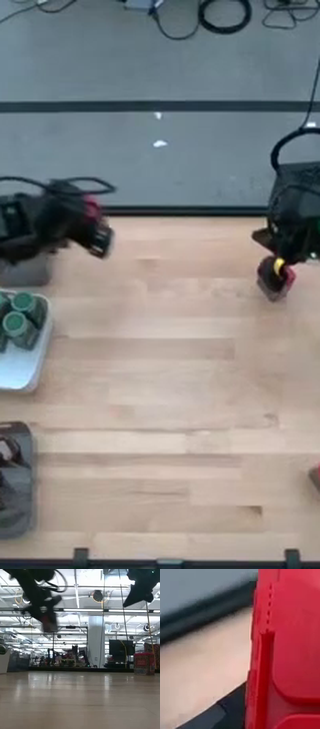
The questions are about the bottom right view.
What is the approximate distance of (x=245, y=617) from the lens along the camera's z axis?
13.17 inches

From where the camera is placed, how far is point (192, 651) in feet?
1.087

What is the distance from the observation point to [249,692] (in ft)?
0.231

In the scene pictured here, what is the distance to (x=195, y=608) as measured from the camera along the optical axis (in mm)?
328

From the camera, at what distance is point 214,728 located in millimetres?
69

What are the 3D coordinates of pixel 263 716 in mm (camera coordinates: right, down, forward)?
(5, 12, 68)

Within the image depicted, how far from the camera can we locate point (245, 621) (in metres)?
0.333

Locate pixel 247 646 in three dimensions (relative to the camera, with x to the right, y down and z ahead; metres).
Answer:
(0.008, -0.002, 0.324)

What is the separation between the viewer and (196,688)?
31.9 cm

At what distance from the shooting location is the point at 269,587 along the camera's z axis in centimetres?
7.3

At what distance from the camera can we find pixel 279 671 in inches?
2.66
